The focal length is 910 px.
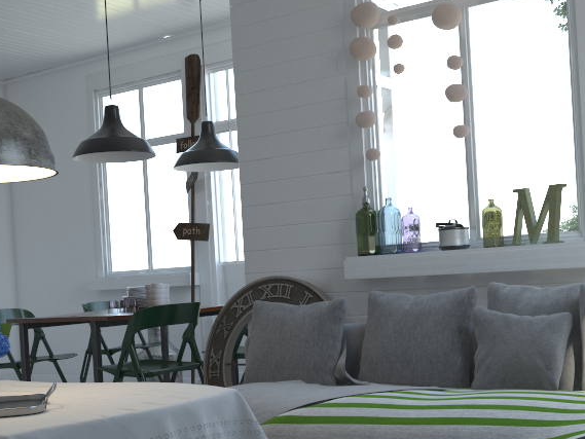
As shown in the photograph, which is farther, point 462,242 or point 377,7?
point 377,7

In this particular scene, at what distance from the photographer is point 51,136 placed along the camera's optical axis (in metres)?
10.6

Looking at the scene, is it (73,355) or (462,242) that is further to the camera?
(73,355)

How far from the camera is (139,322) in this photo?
5.83 m

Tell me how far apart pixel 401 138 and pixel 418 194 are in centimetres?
36

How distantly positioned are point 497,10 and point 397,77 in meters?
0.69

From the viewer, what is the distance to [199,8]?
820 cm

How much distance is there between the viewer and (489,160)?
5189 millimetres

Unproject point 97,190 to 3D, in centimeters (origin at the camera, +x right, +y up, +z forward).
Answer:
(-217, 32, 1013)

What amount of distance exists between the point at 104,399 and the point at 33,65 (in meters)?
7.77

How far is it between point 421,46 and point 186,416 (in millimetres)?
3042

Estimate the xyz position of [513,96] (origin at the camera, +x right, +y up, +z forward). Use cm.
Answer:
(122, 68, 513)

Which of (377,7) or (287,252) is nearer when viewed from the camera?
(377,7)

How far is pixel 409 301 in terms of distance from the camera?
16.0 ft

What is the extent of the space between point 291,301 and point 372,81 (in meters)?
1.44

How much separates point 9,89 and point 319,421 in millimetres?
8139

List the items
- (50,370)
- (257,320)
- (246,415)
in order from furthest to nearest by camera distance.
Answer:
1. (50,370)
2. (257,320)
3. (246,415)

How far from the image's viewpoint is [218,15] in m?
8.93

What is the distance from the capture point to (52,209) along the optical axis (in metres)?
10.6

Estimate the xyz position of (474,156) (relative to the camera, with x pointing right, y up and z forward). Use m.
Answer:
(1.03, 0.35, 5.24)

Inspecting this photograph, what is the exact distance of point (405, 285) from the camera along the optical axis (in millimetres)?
5390

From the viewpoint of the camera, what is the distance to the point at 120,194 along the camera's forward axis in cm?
1003

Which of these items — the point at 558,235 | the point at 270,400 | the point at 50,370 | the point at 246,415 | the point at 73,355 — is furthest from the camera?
the point at 50,370
